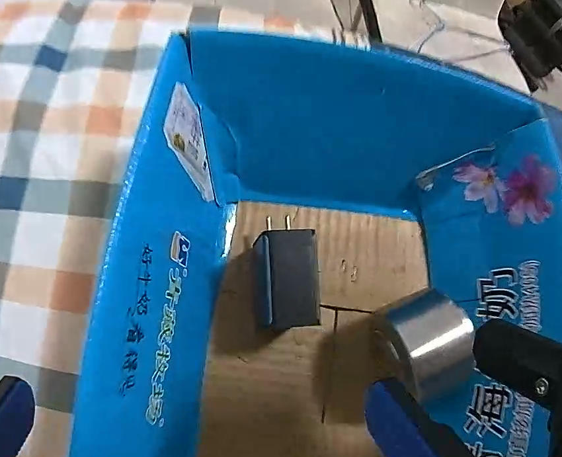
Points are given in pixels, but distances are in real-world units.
straight-line distance pixel (231, 254) to pixel (512, 312): 0.192 m
pixel (231, 254) camera distance: 0.273 m
shallower of pixel (340, 411) and pixel (434, 223): pixel (340, 411)
depth at pixel (254, 184): 0.282 m
